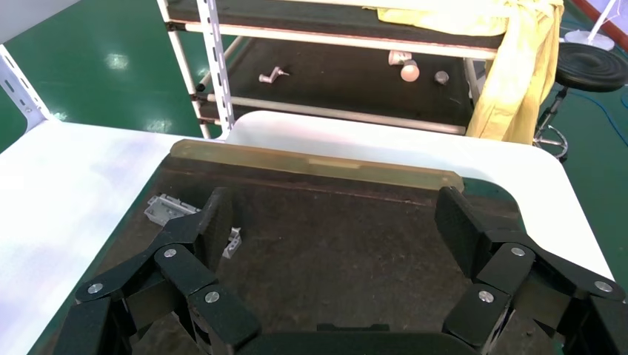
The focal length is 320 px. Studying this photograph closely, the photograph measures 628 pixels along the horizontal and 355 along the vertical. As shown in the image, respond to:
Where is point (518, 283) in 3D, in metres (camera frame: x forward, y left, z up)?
(0.088, -0.056, -0.028)

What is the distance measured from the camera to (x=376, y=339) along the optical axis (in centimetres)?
6.8

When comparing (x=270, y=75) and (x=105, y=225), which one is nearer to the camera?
(x=105, y=225)

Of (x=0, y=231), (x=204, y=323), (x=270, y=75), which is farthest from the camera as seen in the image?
(x=270, y=75)

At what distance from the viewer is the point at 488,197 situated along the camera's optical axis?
0.489 meters

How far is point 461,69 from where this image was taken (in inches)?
56.66

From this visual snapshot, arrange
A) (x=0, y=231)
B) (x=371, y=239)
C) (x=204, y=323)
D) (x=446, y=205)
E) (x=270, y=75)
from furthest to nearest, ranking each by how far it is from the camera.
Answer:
(x=270, y=75), (x=0, y=231), (x=371, y=239), (x=446, y=205), (x=204, y=323)

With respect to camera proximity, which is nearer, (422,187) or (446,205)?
(446,205)

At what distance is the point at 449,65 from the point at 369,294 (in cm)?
139.1

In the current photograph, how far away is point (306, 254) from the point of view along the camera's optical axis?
39.3 cm

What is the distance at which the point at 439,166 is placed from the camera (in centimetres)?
56.2

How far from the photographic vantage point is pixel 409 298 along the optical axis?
36.1 cm

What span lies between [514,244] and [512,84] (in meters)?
0.934

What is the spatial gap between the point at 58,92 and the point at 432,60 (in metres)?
2.303

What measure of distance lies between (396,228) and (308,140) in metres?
0.255

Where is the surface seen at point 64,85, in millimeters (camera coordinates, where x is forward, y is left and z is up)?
(2135, 1673, 644)

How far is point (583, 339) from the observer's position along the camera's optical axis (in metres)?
0.087

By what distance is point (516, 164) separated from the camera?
22.54 inches

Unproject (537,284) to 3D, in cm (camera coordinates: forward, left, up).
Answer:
(9.9, -6.9, -3.2)

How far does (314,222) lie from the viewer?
0.422 meters

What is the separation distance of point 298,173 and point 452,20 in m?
0.713

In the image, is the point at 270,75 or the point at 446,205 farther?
the point at 270,75

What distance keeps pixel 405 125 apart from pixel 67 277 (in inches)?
42.04
